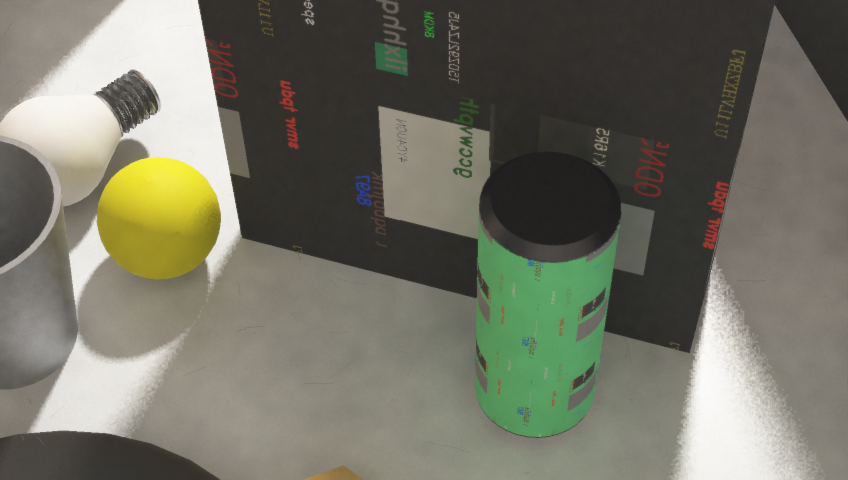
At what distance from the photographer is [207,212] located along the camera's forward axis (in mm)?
650

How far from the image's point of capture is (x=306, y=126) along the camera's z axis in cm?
61.0

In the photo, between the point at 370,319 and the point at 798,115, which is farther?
the point at 798,115

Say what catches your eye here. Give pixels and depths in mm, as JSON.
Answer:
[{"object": "can", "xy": [543, 290], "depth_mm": 532}]

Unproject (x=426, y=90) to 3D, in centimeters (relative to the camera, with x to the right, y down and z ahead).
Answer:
(0.1, -5.9, 56.8)

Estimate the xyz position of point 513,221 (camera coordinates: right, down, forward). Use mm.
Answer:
(33, -7, 524)

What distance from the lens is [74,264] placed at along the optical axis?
2.244ft

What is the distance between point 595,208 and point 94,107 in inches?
11.00

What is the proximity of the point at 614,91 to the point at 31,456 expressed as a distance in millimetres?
283

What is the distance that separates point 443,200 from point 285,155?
0.07 meters

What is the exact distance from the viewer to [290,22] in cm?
56.3

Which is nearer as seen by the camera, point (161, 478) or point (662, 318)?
point (161, 478)

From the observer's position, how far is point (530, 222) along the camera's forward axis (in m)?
0.52

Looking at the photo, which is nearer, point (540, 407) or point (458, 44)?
point (458, 44)

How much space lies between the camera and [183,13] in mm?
791

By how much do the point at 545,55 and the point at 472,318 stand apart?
0.17m

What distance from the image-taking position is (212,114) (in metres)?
0.74

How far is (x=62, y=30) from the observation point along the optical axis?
78.4cm
